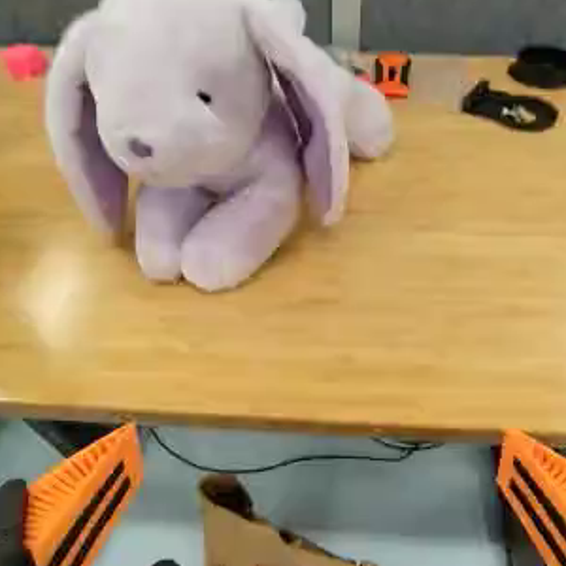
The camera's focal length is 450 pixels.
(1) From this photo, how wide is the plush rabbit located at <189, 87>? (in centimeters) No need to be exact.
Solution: 20 centimeters.
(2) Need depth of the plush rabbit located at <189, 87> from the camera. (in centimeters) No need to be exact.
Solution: 26 centimeters.
